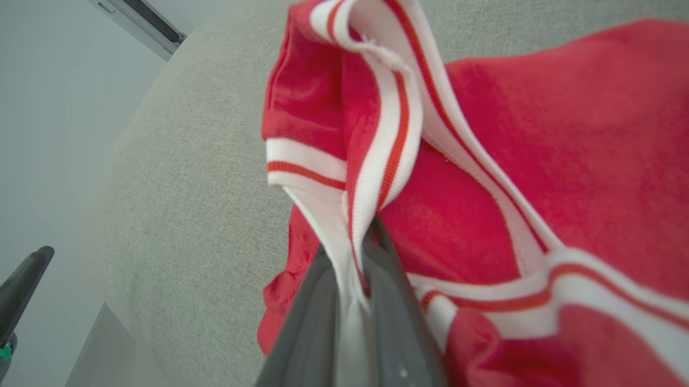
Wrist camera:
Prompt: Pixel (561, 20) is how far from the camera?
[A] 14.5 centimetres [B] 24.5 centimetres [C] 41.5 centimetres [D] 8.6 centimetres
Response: A

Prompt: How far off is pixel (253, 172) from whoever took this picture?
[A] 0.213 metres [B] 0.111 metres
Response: A

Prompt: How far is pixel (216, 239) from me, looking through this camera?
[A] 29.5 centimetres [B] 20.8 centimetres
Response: B

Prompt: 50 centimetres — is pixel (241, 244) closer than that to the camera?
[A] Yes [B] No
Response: A

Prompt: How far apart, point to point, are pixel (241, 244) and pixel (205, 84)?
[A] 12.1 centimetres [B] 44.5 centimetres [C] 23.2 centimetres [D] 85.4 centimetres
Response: C

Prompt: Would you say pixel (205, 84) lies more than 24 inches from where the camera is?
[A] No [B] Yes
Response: A

